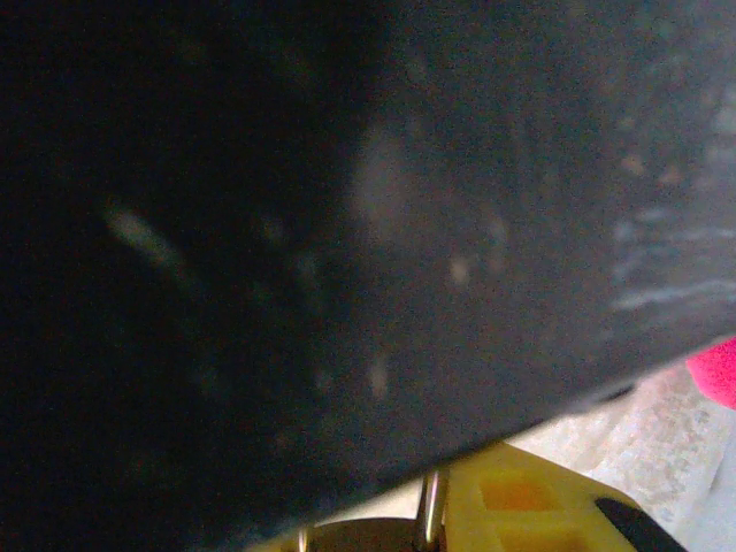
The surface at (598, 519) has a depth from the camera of 2.3 inches.
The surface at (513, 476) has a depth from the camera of 2.8 inches.
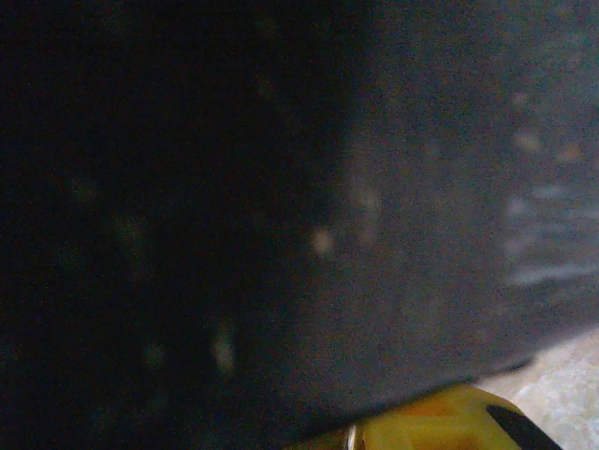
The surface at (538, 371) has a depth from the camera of 9.3 inches.
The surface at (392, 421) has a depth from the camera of 2.4 inches.
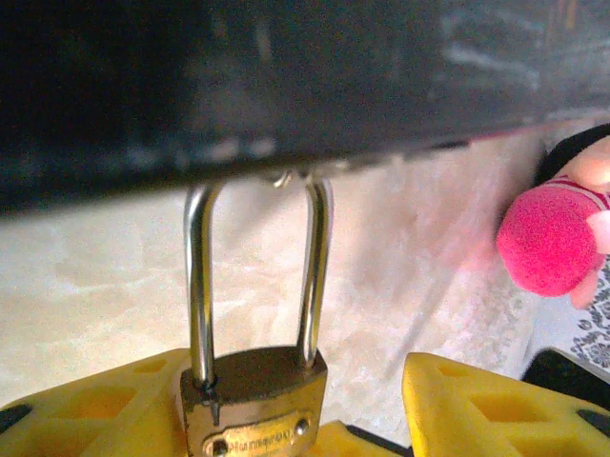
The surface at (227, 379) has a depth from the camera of 3.0 inches.
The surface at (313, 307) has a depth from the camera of 3.2 inches.
